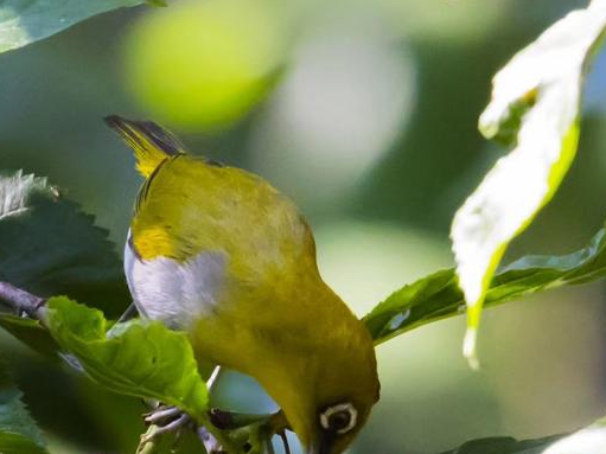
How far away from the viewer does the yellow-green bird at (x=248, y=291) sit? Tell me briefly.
Close to 12.0 inches.

